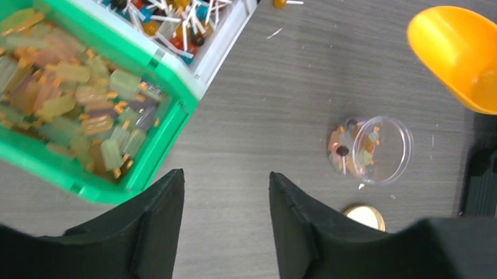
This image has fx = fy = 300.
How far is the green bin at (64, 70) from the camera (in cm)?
21.4
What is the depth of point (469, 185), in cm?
48.8
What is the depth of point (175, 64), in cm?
24.3
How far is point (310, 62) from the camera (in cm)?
37.7
